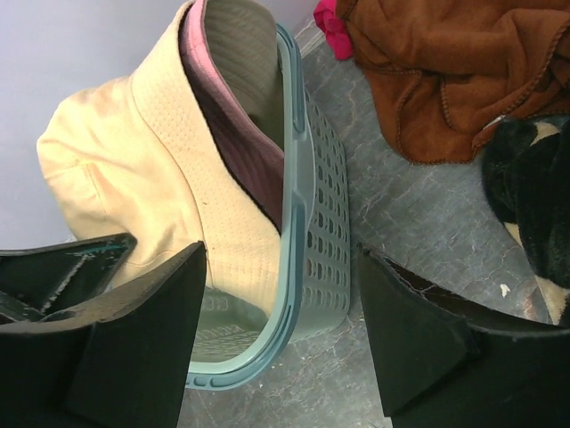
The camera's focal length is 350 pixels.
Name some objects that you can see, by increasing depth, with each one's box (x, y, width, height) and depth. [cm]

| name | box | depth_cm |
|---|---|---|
| cream fabric garment | [37, 2, 243, 312] | 22.7 |
| green plastic laundry basket | [186, 26, 164, 365] | 32.6 |
| brown fleece garment | [337, 0, 233, 164] | 34.7 |
| bright pink cloth | [314, 0, 39, 61] | 42.3 |

